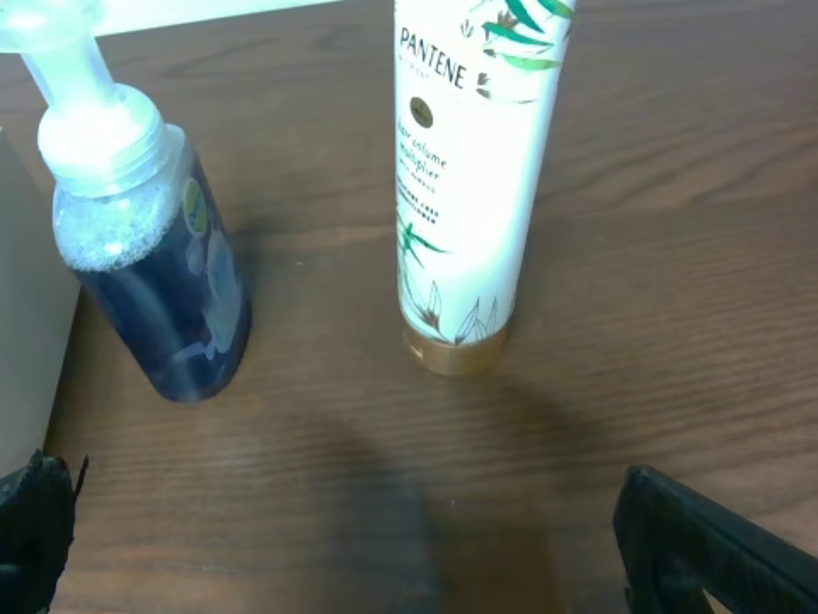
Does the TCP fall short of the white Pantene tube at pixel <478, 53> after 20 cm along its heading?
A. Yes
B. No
B
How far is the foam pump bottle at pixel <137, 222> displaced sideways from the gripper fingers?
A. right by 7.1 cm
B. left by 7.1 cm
B
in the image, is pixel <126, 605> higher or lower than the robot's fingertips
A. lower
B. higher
A
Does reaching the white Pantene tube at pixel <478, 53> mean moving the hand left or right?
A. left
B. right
B
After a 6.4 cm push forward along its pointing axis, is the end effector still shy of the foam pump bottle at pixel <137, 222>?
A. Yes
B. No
A
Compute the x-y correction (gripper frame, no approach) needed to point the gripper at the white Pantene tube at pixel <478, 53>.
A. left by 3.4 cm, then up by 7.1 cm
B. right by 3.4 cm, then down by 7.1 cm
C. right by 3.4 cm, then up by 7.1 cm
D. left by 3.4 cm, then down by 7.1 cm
C
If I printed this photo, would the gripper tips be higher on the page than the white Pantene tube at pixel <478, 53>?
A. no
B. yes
A
